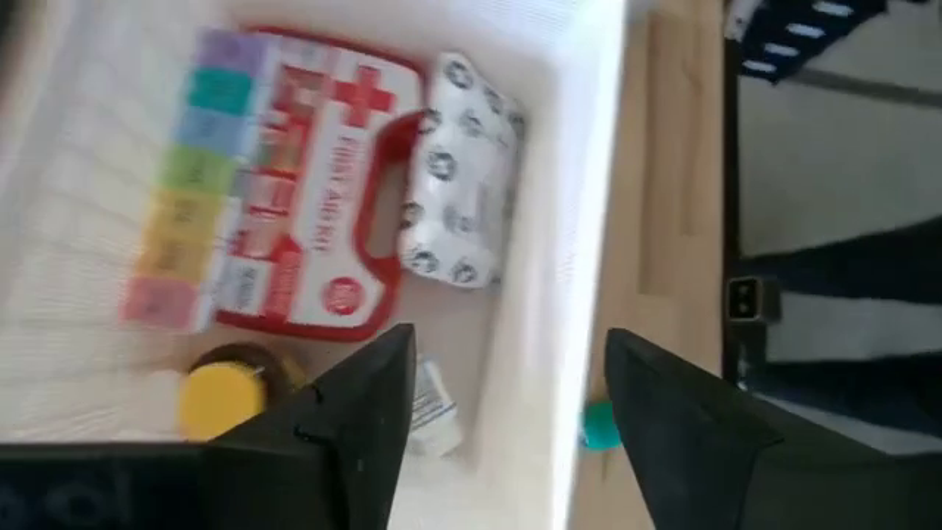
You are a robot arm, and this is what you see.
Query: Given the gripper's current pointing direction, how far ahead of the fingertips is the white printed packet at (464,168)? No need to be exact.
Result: Approx. 30 centimeters
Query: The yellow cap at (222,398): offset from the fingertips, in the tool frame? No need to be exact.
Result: Left by 17 centimeters, down by 12 centimeters, forward by 15 centimeters
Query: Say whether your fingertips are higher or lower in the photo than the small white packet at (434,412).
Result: Higher
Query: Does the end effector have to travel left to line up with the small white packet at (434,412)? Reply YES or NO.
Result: YES
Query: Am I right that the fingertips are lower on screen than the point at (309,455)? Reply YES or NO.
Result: NO
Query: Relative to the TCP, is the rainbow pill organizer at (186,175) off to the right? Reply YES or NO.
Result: NO
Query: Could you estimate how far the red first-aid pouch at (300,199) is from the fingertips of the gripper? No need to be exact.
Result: Approx. 31 centimeters
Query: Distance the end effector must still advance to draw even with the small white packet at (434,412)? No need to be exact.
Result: Approx. 24 centimeters
